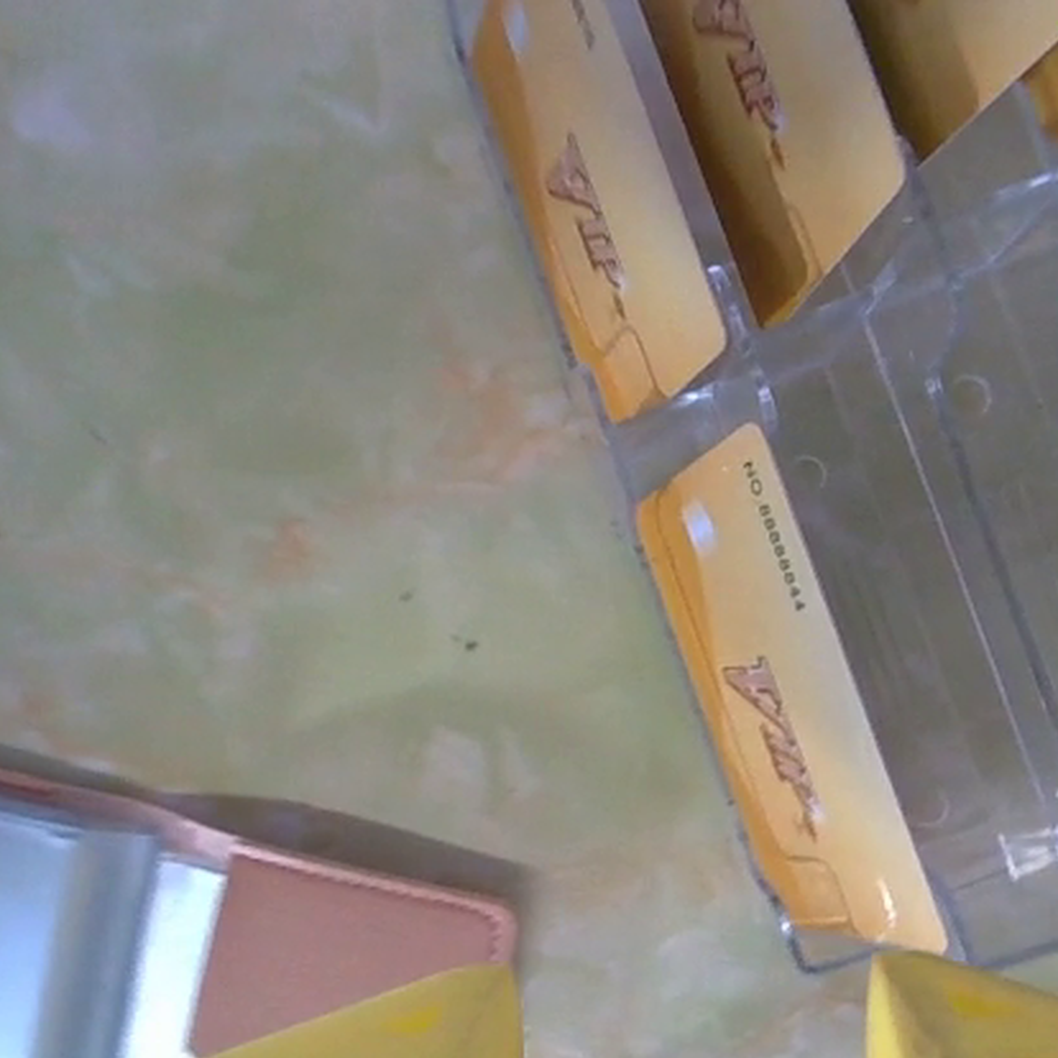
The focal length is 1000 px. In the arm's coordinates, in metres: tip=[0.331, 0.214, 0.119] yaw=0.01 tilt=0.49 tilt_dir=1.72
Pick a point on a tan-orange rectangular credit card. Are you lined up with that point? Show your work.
Tan-orange rectangular credit card: pixel (727, 550)
Where the gripper would land: (730, 826)
Offset right in the picture ≈ 0.002 m
Offset up in the picture ≈ 0.051 m
Picture right, in the arm's axes = (cos(yaw), sin(yaw)) = (cos(0.01), sin(0.01)) = (1.000, 0.010)
Picture up, in the arm's axes = (-sin(yaw), cos(yaw)) = (-0.010, 1.000)
Move = offset right · picture right + offset up · picture up = 0.002 · (1.000, 0.010) + 0.051 · (-0.010, 1.000) = (0.001, 0.051) m
New position = tip + move = (0.331, 0.214) + (0.001, 0.051) = (0.332, 0.265) m
Distance to move = √(0.001² + 0.051²) = 0.051 m
Lined up (within 0.02 m)? 0.051 ≥ 0.02, so no
